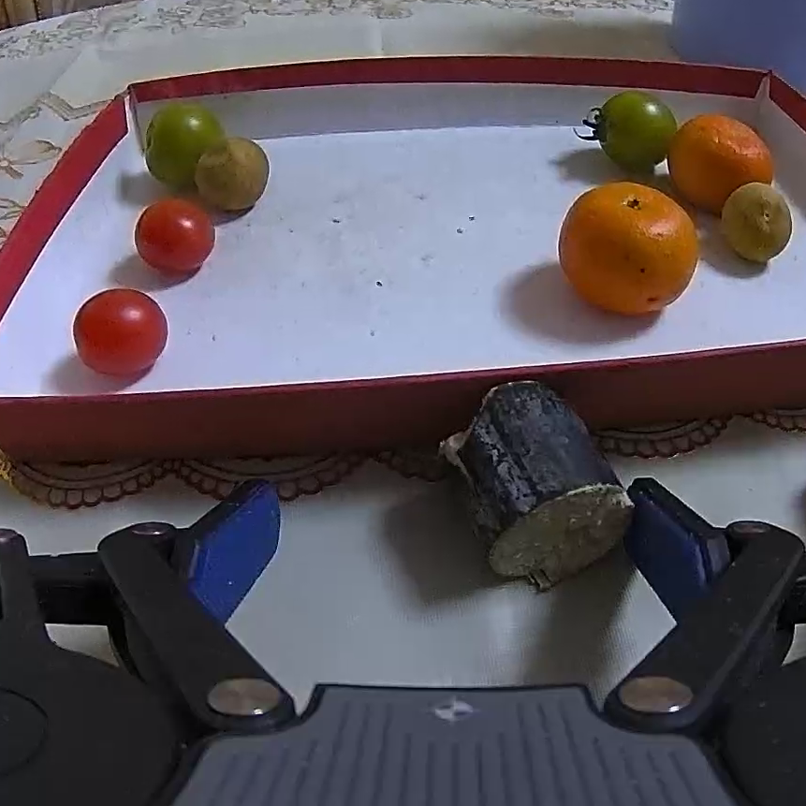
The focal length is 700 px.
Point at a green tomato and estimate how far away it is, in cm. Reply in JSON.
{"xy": [632, 124], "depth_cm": 26.9}
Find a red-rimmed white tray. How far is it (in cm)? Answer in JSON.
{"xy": [392, 280], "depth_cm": 23.0}
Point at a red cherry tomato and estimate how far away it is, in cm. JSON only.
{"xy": [117, 327], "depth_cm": 17.9}
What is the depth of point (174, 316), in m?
0.214
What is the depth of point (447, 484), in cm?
17.0
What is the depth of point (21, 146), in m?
0.304
